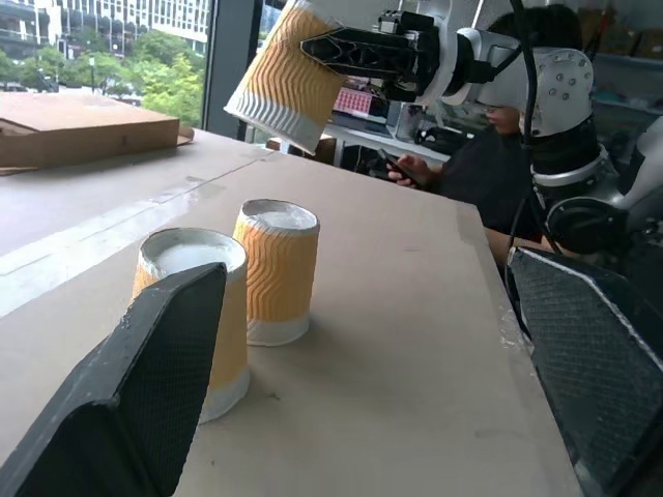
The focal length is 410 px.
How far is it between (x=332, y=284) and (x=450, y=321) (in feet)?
0.356

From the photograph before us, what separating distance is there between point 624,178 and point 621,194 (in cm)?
1.4

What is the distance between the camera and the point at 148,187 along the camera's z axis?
479 mm

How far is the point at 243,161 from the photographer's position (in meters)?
0.679

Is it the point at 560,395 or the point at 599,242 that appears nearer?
the point at 560,395

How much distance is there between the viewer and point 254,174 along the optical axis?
0.628 metres

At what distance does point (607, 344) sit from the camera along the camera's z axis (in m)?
0.066

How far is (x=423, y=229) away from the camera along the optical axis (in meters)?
0.565

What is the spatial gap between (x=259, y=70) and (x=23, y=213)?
0.809 ft

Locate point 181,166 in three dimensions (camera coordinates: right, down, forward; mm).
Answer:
(-214, -118, 581)

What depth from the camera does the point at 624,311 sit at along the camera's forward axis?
6.5 cm

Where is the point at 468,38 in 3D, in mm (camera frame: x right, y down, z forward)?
(112, -172, 330)

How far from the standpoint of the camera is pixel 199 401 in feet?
0.265

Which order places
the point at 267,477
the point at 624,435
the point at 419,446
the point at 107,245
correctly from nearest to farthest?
the point at 624,435
the point at 267,477
the point at 419,446
the point at 107,245

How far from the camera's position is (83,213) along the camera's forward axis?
383 mm

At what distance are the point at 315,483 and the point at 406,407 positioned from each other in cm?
8.1

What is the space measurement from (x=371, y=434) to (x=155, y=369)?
190 millimetres

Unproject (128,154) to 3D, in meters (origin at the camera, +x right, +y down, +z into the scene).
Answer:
(-0.283, -0.131, 0.566)

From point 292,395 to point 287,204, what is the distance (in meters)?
0.131

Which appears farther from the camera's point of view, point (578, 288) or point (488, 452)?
point (488, 452)

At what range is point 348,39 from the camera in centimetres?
29.3

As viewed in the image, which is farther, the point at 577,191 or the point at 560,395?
the point at 577,191

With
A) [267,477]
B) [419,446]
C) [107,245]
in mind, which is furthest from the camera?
[107,245]
